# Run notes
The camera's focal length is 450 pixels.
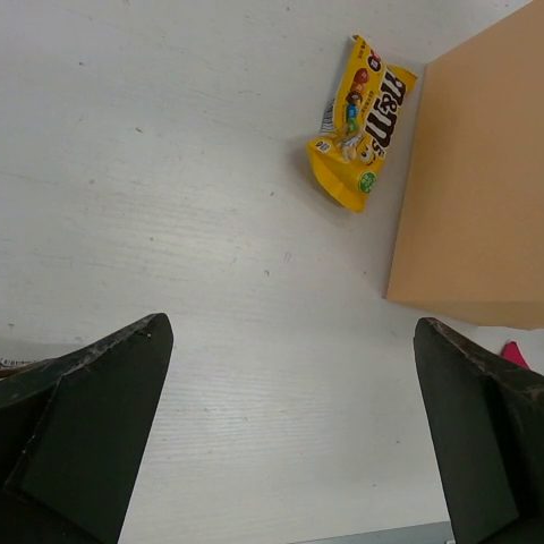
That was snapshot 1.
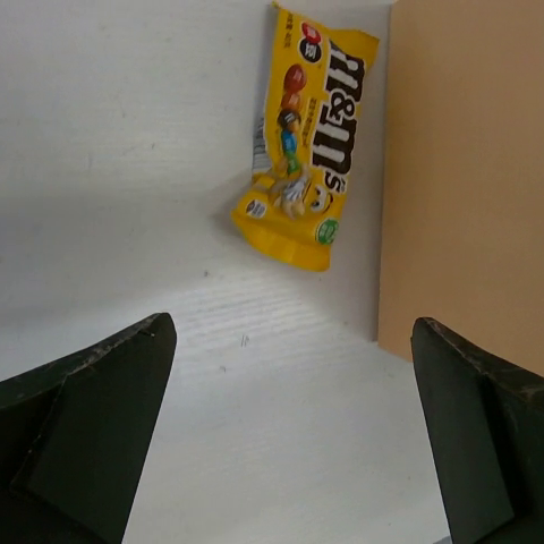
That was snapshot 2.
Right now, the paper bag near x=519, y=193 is 113 mm from the gripper tips.
